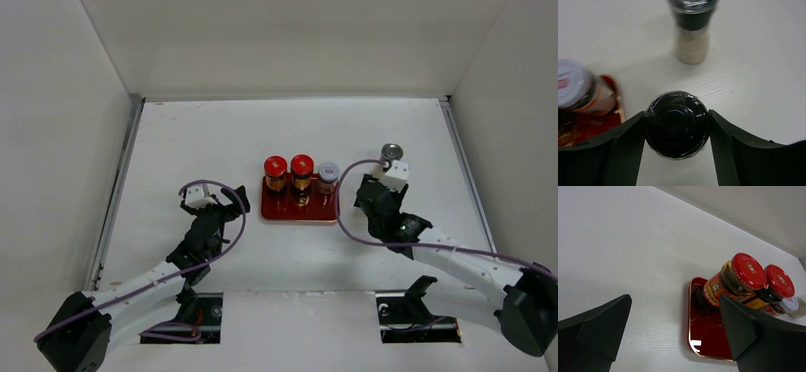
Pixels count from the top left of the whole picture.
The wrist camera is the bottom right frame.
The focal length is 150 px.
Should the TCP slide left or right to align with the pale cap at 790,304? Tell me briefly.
Right.
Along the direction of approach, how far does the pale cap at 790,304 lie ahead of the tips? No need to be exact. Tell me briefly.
8 cm ahead.
